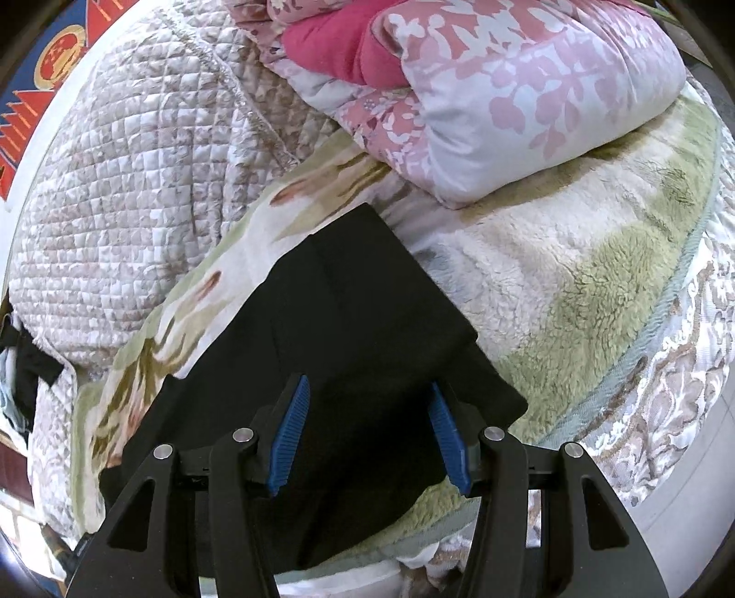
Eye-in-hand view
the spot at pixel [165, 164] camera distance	33.0 cm
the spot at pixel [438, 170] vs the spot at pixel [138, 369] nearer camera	the spot at pixel [438, 170]
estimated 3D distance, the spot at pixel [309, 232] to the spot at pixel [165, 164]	31.8 cm
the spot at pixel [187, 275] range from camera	42.7 cm
